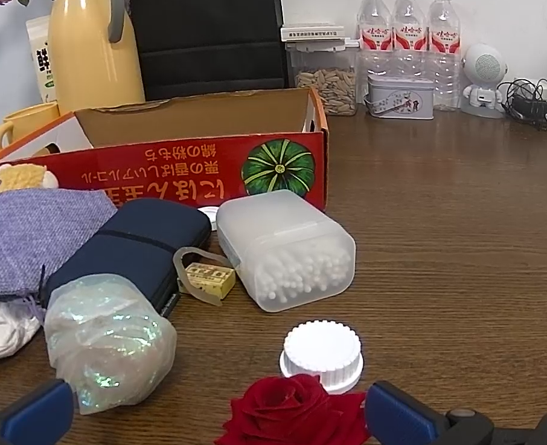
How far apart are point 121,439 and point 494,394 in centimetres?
18.0

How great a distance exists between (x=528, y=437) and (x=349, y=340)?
0.136 meters

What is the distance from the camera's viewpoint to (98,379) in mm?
169

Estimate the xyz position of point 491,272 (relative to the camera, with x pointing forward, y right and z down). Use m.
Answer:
(0.287, 0.153, 0.030)

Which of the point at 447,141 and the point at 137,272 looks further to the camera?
the point at 447,141

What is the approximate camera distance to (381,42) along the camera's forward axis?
2.386 ft

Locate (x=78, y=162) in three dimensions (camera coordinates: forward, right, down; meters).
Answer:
(0.358, -0.165, -0.054)

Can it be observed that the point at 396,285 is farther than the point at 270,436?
Yes

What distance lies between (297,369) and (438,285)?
12.8cm

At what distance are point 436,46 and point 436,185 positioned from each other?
0.410 meters

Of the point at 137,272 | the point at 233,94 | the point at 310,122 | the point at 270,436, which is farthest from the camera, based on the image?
the point at 233,94

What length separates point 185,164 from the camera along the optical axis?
1.178 feet

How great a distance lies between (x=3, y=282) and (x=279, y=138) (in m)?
0.224

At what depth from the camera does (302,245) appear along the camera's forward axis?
9.88 inches

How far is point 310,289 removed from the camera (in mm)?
260

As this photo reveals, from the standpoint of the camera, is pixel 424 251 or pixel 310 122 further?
pixel 310 122

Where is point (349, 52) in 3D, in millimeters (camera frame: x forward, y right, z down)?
(669, 123, -268)

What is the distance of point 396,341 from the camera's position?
23.2 centimetres

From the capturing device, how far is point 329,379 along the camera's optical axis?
0.194 metres

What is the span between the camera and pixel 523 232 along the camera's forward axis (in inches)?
13.31

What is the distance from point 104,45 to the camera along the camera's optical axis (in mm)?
589

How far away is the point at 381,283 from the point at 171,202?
164mm

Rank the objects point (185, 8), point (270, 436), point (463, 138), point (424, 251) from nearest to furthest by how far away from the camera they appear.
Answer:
point (270, 436) → point (424, 251) → point (463, 138) → point (185, 8)
